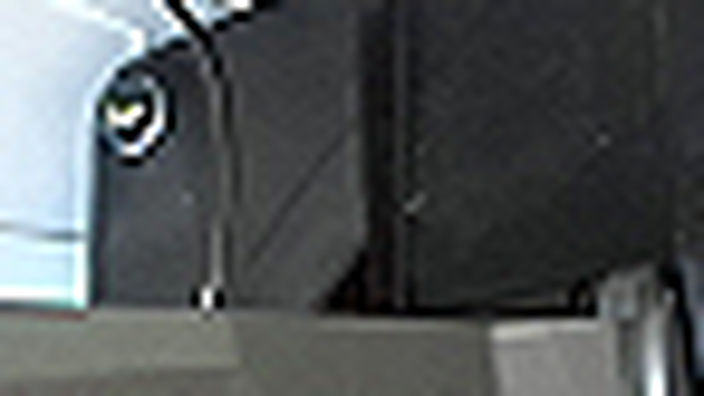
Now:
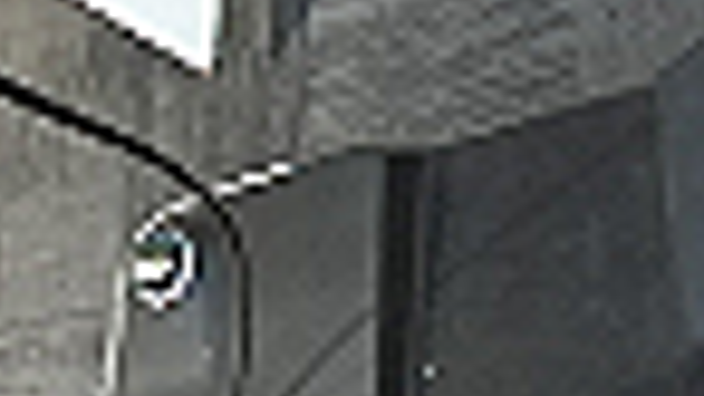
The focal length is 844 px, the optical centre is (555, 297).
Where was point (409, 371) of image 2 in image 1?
[397, 206]
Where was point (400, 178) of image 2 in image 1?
[378, 7]
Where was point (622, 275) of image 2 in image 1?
[610, 94]
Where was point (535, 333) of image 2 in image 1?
[523, 158]
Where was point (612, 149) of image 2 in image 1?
out of view
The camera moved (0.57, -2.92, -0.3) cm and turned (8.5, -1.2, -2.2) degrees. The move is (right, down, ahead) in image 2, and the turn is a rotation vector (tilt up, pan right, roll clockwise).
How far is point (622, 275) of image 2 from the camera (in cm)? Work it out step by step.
In image 1: (610, 94)
Lens distortion: small
Corrected for the turn = (610, 94) rotated by (-8.5, 1.2, 2.2) degrees = (631, 225)
Shift in y = 225 − 275 = -50 px
Pixels from centre = 225 − 297 = -72 px
Depth = (focal length × move down − pixels from centre × move ahead) / shift = (844 × (-2.92) − (-72) × (-0.3)) / (-50) = (-2464.48 − 21.6) / (-50) = -2486.08 / (-50) = 49.7 cm
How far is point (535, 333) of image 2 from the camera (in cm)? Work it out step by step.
In image 1: (523, 158)
Lens distortion: small
Corrected for the turn = (523, 158) rotated by (-8.5, 1.2, 2.2) degrees = (544, 284)
Shift in y = 284 − 333 = -49 px
Pixels from centre = 284 − 297 = -13 px
Depth = (focal length × move down − pixels from centre × move ahead) / shift = (844 × (-2.92) − (-13) × (-0.3)) / (-49) = (-2464.48 − 3.9) / (-49) = -2468.38 / (-49) = 50.4 cm
